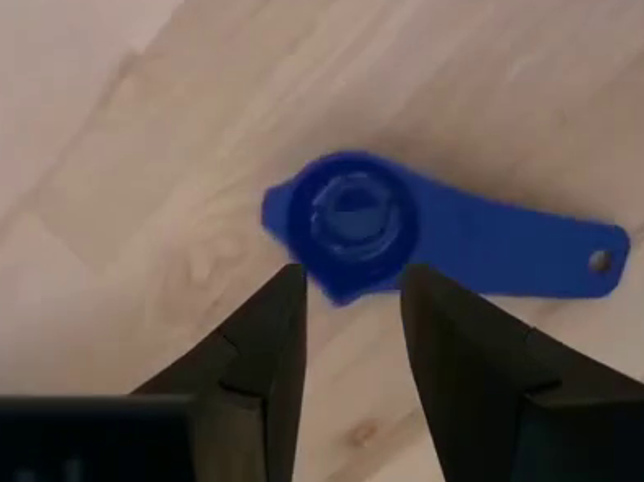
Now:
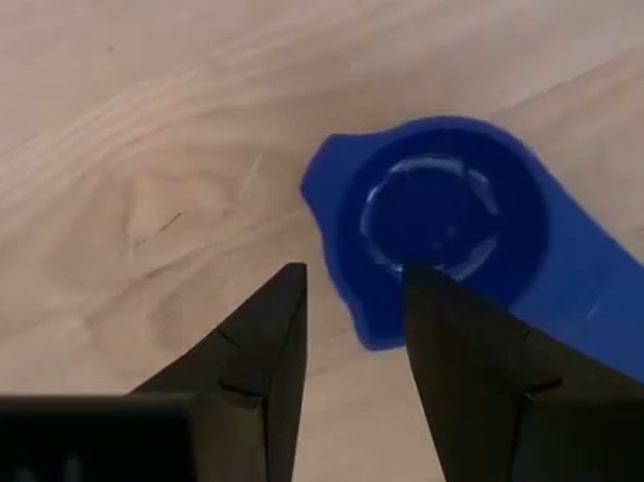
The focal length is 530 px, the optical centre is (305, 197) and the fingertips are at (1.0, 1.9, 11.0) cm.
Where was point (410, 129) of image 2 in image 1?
[308, 169]
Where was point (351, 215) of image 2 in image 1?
[299, 230]
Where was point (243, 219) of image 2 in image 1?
[252, 254]
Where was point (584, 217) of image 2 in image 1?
[448, 190]
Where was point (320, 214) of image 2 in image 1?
[275, 236]
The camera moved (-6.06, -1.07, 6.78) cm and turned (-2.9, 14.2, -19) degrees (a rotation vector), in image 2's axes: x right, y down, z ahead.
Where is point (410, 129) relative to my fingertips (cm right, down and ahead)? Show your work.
Same point in image 1: (308, 169)
Lens distortion: small
Without the rotation = (308, 169) rotated by (2.9, -14.2, 19) degrees = (190, 122)
Parallax in x = 190 - 410 = -220 px
Pixels from centre = 190 - 305 = -115 px
Depth = (focal length * move right - pixels from centre * move ahead) / parallax = (530 * (-6.06) - (-115) * 6.78) / (-220) = (-3211.8 - (-779.7)) / (-220) = -2432.1 / (-220) = 11.1 cm
Right of the camera = (x - centre x) * depth / focal length = (410 - 305) * 11.1 / 530 = 2.2 cm
Down from the camera = (y - centre y) * depth / focal length = (129 - 197) * 11.1 / 530 = -1.4 cm
Offset = (right, down, depth) - fingertips = (2.2, -1.4, 11.1) - (1.0, 1.9, 11.0) = (1.2, -3.3, 0.1) cm
If I closed now, would that point be between the fingertips? no
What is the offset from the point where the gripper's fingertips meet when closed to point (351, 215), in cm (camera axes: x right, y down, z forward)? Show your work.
Same point in image 1: (299, 230)
Lens distortion: small
Without the rotation = (299, 230) rotated by (2.9, -14.2, 19) degrees = (161, 178)
Parallax in x = 161 - 351 = -190 px
Pixels from centre = 161 - 305 = -144 px
Depth = (focal length * move right - pixels from centre * move ahead) / parallax = (530 * (-6.06) - (-144) * 6.78) / (-190) = (-3211.8 - (-976.32)) / (-190) = -2235.48 / (-190) = 11.8 cm
Right of the camera = (x - centre x) * depth / focal length = (351 - 305) * 11.8 / 530 = 1.0 cm
Down from the camera = (y - centre y) * depth / focal length = (215 - 197) * 11.8 / 530 = 0.4 cm
Offset = (right, down, depth) - fingertips = (1.0, 0.4, 11.8) - (1.0, 1.9, 11.0) = (0.0, -1.5, 0.8) cm
If I closed now, would that point be between the fingertips? maybe
